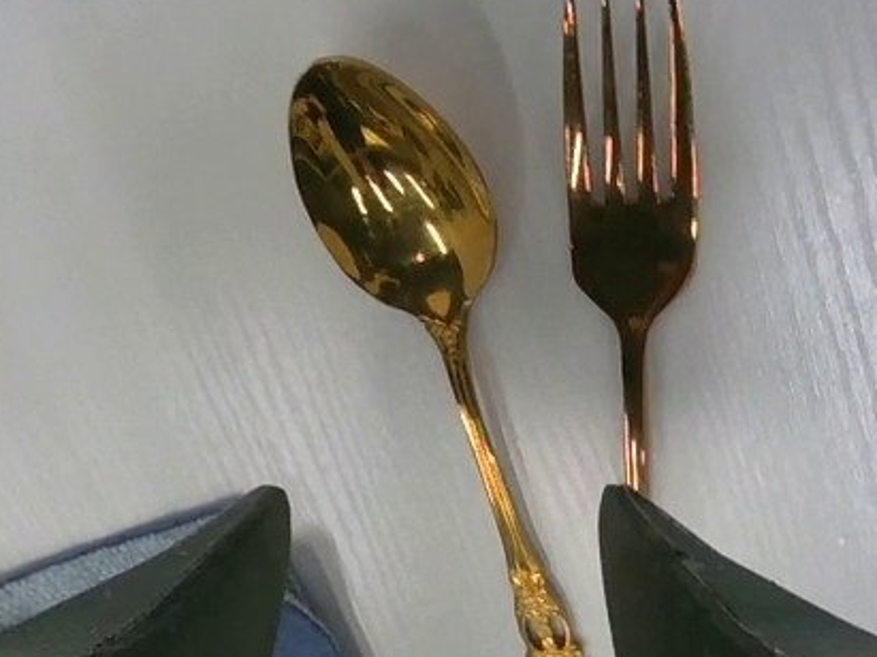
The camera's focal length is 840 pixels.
Q: Turning the picture a quarter turn clockwise, is the gold spoon at (421,274) then below or above the gold fork at (630,231)?
A: above
Q: An arrow drawn on the photo from the gold fork at (630,231) to the gold spoon at (421,274) points which way horizontally, right or left?
A: left
